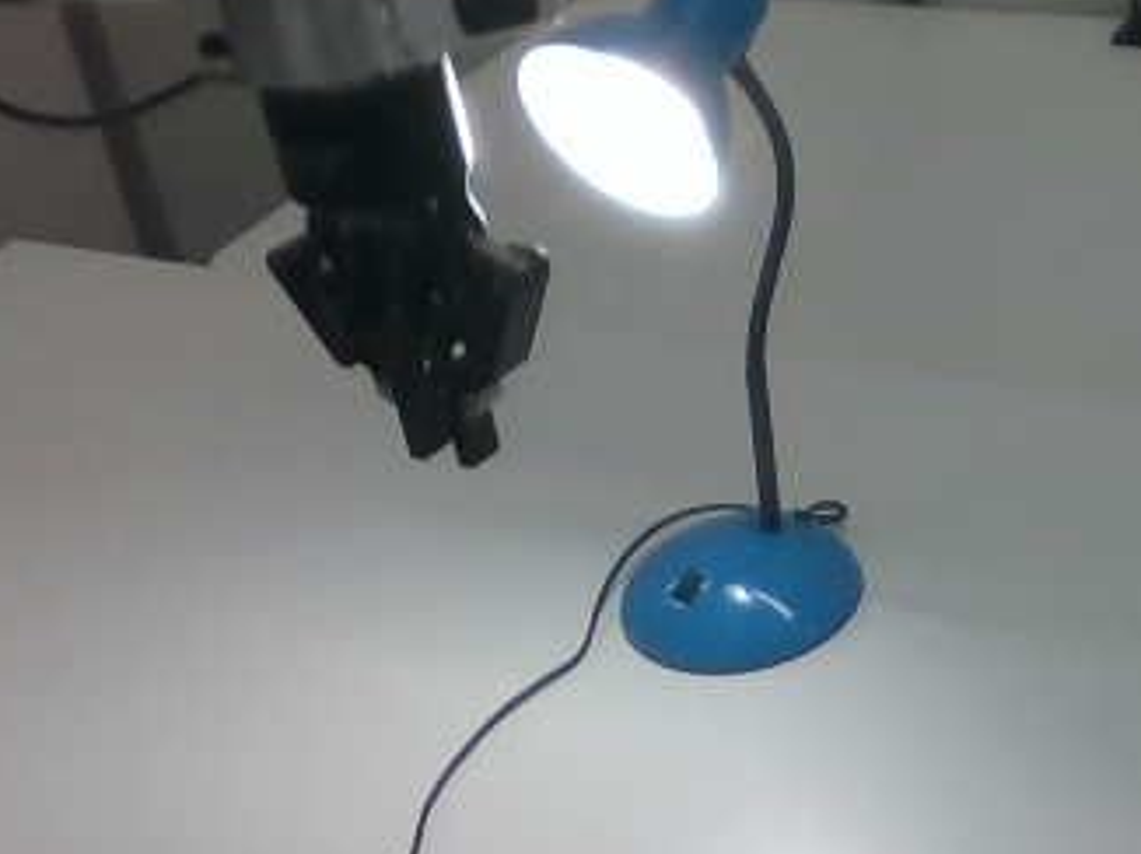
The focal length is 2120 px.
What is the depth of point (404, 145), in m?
0.827
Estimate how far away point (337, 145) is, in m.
0.820
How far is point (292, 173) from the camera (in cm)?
83.7
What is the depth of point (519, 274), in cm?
84.9
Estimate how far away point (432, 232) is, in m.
0.850
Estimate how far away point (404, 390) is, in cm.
90.8
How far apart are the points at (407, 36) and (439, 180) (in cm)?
6.1
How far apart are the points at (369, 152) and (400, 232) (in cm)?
4.6
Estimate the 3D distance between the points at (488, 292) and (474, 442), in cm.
8.4
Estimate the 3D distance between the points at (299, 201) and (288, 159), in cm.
1.8
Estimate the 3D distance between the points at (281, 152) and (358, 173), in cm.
3.7
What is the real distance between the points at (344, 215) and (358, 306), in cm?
6.0
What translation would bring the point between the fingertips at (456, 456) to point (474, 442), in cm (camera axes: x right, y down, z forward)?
1.1, -0.6, -2.0
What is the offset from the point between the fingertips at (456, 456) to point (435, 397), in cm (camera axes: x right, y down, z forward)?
-0.9, -2.6, 0.0
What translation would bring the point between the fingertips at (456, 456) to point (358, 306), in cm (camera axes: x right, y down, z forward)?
-3.3, -6.2, -4.2
